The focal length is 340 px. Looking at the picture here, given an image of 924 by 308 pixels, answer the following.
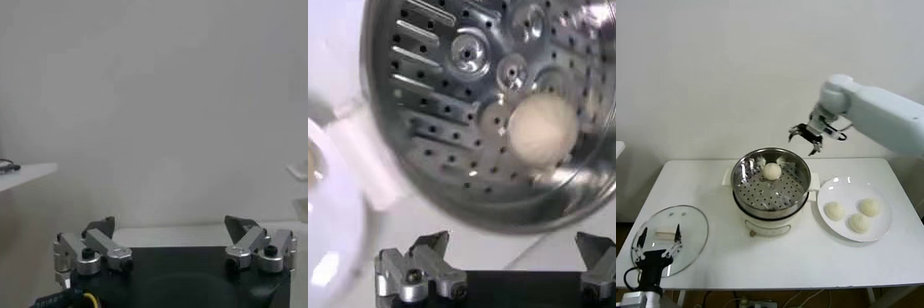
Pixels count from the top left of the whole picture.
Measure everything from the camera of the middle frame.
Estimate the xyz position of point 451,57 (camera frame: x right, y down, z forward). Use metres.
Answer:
(-0.010, -0.094, 0.331)

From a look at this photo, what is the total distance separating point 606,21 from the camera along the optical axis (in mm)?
364

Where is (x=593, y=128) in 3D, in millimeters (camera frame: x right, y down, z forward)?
(156, -30, 384)

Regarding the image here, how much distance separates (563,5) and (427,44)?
0.501 feet

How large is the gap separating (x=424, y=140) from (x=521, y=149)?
9.8 cm

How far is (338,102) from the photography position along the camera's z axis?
44.4cm

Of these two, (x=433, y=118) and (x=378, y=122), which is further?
(x=433, y=118)

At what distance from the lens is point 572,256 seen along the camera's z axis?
510mm

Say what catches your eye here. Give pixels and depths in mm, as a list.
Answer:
- steamer (514, 82): 351 mm
- baozi (541, 129): 323 mm

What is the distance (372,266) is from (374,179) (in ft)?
0.857

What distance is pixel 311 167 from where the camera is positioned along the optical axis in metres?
0.436

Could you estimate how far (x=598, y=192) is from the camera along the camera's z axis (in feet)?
1.052

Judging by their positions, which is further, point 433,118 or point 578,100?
point 578,100

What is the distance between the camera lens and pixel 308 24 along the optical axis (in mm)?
423

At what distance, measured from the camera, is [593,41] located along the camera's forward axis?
367 millimetres

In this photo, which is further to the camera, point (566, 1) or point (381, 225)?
point (381, 225)

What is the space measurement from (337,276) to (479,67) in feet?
1.117

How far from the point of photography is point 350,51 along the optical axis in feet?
1.443
